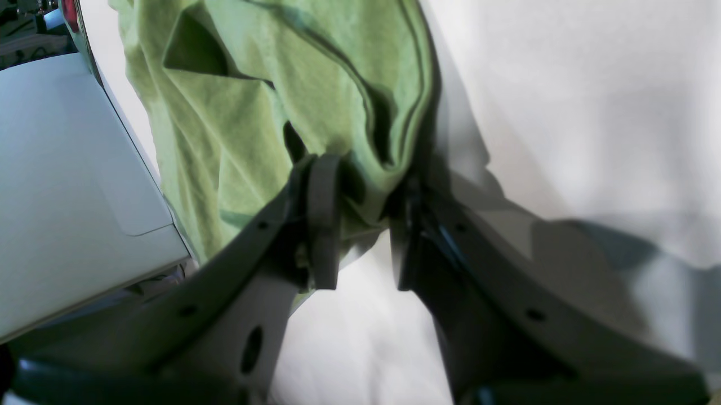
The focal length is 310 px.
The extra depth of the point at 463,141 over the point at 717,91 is 0.044 m.
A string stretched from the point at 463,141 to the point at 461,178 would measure 0.013 m.
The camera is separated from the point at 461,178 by 0.109 m.
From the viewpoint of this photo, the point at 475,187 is 0.108 m away.
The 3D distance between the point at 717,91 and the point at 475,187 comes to 0.059 m.
